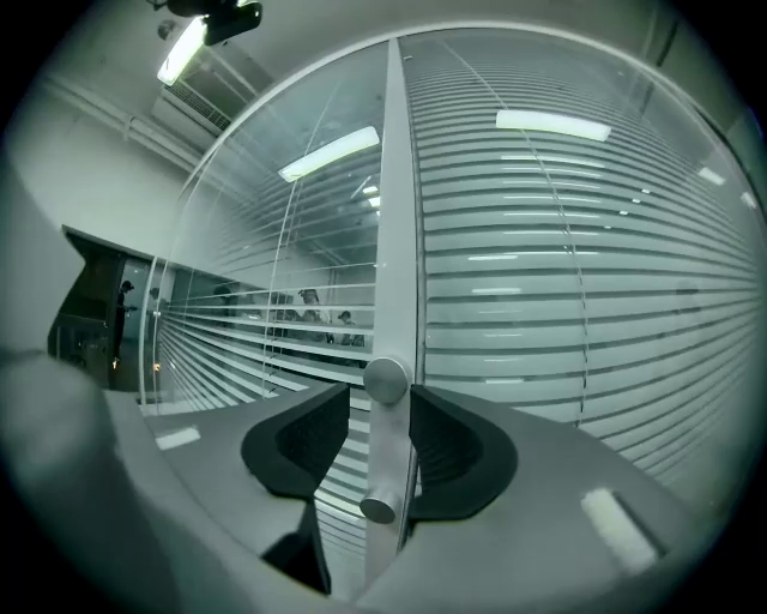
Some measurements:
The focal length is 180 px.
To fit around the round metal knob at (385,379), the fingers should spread 2.9 centimetres.
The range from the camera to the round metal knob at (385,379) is 11.2 centimetres.
